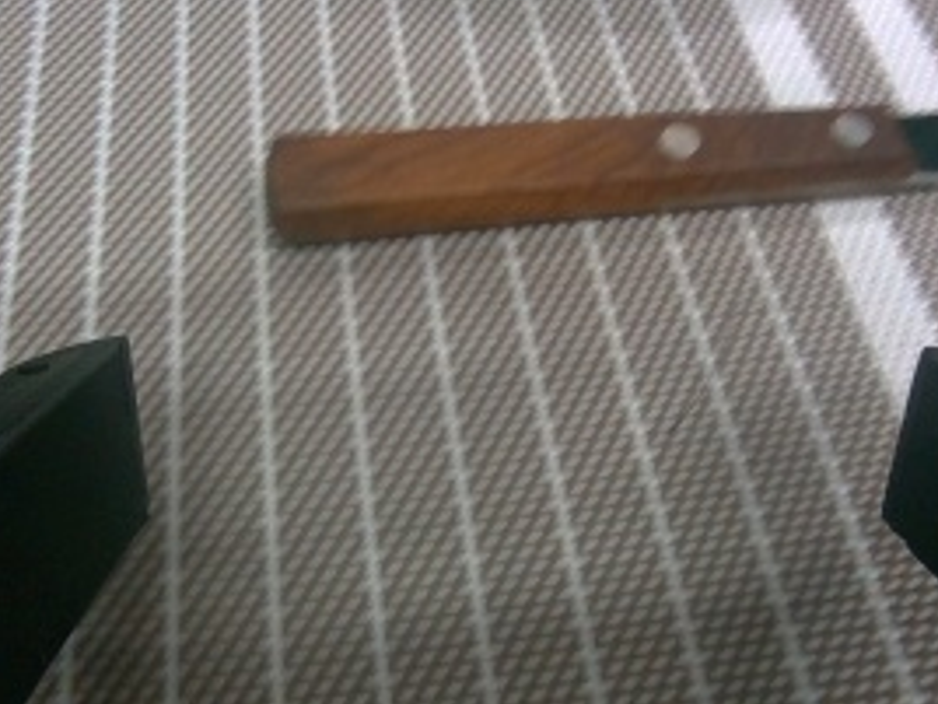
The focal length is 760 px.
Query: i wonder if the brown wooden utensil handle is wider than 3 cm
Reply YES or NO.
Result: NO
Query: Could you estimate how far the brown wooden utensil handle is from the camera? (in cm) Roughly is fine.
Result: roughly 11 cm
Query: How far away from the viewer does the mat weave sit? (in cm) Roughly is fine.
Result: roughly 10 cm
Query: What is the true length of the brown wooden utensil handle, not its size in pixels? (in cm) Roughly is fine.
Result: roughly 10 cm
